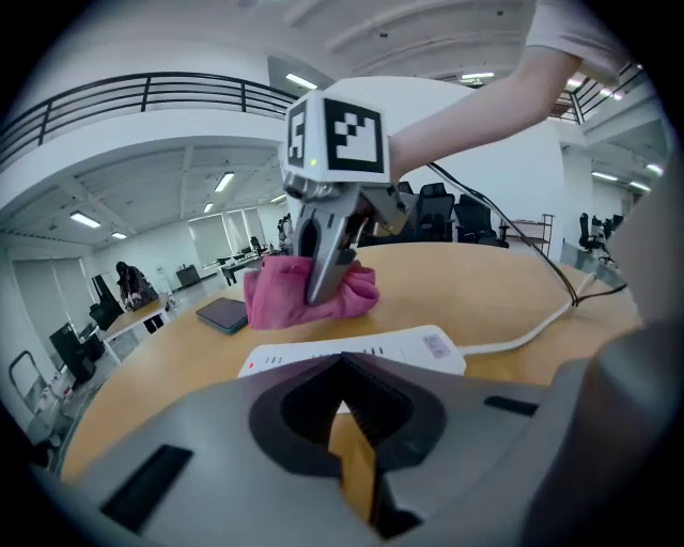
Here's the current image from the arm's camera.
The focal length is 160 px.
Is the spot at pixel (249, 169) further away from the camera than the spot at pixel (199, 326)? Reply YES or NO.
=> YES.
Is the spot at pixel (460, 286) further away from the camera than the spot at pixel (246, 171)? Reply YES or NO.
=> NO.
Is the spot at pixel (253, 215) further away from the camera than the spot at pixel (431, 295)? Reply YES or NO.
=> YES.
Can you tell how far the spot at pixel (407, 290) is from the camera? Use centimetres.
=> 27.5 cm.
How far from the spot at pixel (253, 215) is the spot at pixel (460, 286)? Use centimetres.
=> 689.5 cm.
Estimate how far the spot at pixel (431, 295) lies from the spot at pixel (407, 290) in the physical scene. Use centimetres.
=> 4.3 cm.
